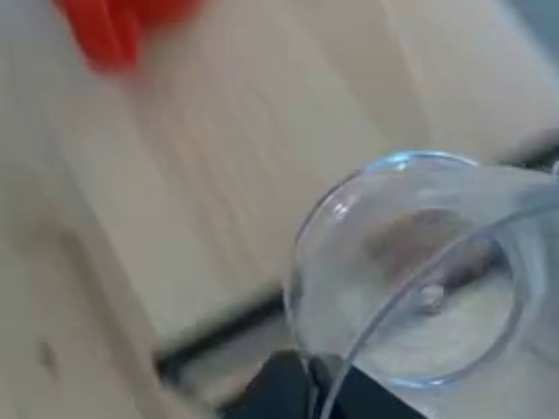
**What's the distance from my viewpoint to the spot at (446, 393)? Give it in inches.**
6.3 inches

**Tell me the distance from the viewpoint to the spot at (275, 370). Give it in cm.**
9.5 centimeters

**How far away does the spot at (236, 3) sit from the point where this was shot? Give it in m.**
0.303 meters

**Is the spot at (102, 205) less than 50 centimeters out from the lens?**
Yep

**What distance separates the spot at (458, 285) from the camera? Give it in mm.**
165 millimeters

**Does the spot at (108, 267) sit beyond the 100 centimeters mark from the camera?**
Nope

